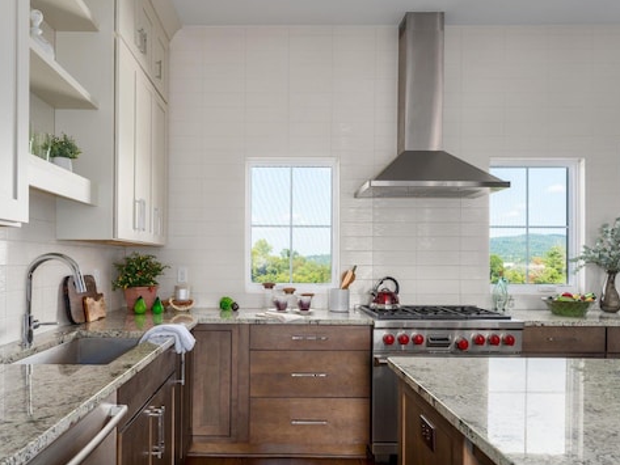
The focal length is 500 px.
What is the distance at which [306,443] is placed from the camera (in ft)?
10.2

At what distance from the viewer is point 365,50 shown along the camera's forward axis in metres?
3.83

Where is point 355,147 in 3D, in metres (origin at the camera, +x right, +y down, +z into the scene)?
(0.33, -0.63, 3.80)

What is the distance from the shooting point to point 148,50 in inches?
120

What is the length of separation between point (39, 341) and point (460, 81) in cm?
332

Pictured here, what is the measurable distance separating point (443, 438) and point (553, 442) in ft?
1.30

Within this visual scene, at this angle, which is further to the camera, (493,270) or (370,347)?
(493,270)

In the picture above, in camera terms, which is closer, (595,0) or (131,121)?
(131,121)

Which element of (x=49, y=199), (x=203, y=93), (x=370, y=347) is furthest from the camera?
(x=203, y=93)

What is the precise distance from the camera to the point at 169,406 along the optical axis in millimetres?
2395

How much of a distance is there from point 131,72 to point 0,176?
1.46 meters

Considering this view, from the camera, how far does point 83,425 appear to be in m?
1.28

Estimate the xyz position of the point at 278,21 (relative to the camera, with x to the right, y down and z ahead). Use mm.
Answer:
(-236, -1542, 3721)

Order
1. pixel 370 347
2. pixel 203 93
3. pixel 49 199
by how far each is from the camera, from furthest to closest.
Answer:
pixel 203 93 → pixel 370 347 → pixel 49 199

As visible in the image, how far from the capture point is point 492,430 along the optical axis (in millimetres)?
1076

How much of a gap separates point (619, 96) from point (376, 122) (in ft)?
5.96

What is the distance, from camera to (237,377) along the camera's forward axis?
10.0 feet

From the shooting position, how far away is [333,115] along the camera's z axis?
3.80 metres

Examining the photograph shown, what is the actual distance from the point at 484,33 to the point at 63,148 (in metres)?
3.16

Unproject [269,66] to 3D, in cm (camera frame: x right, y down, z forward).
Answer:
(-31, -124, 378)

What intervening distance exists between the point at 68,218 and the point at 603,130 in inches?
148

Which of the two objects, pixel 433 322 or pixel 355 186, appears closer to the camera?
pixel 433 322

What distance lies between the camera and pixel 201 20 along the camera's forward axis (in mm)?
3656
